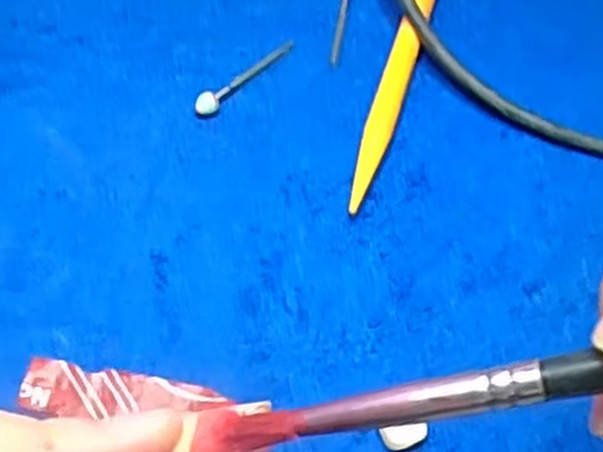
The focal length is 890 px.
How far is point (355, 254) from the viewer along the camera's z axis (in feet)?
0.834

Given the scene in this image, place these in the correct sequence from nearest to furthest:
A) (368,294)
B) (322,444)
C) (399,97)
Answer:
(322,444) → (368,294) → (399,97)

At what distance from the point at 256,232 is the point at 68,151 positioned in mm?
63

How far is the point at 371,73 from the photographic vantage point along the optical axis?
287 mm

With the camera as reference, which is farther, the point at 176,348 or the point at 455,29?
the point at 455,29

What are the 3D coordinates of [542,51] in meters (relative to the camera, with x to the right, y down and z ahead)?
(0.081, -0.059, 0.301)

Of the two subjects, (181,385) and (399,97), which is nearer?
(181,385)

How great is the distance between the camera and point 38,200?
26.1 centimetres

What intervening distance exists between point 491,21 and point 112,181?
0.458ft

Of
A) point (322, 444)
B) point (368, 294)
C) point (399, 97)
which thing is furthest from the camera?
point (399, 97)

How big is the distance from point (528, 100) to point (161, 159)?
11.9cm

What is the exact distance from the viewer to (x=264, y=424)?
5.45 inches

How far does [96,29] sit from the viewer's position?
0.297 metres

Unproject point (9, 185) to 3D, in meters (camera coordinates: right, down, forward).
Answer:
(-0.085, -0.012, 0.263)

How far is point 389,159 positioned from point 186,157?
0.200 ft

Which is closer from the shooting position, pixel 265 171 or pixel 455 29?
pixel 265 171

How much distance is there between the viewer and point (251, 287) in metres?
0.248

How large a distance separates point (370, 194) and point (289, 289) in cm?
3.9

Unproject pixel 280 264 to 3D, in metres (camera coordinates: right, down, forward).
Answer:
(-0.006, 0.011, 0.252)

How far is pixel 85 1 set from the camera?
303 millimetres

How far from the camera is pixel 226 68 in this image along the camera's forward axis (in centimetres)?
28.9

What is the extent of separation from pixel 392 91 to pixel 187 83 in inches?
2.55

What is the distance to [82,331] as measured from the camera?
0.240m
